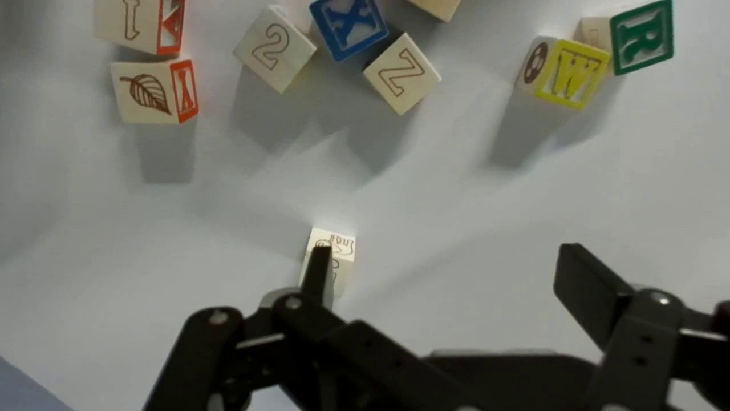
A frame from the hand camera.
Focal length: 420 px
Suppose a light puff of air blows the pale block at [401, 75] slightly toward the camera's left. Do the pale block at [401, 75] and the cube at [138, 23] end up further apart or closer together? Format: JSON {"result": "closer together"}
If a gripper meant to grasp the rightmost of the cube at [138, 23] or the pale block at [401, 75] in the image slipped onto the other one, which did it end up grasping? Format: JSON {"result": "the cube"}
